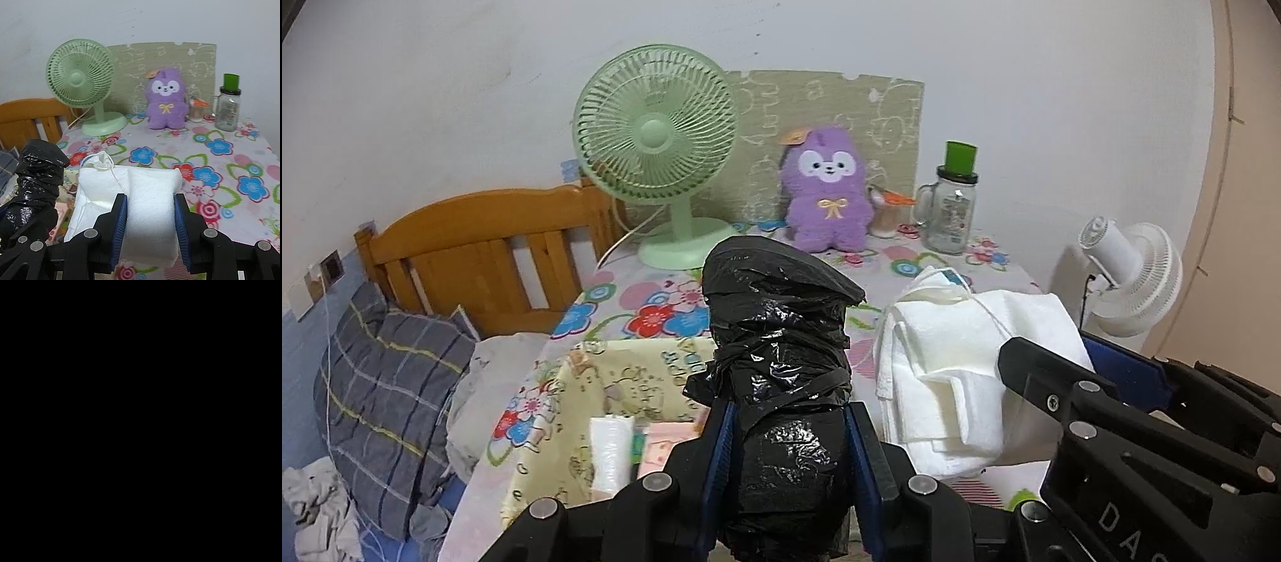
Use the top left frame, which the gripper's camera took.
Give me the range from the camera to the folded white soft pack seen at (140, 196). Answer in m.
0.115 metres
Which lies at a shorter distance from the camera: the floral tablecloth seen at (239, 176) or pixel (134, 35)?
the floral tablecloth seen at (239, 176)
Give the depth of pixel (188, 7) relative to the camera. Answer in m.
0.495 metres
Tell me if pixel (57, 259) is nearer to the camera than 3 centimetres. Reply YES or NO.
NO
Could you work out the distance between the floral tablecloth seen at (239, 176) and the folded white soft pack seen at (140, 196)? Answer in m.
0.347 metres
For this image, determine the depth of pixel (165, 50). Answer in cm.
59.8 centimetres
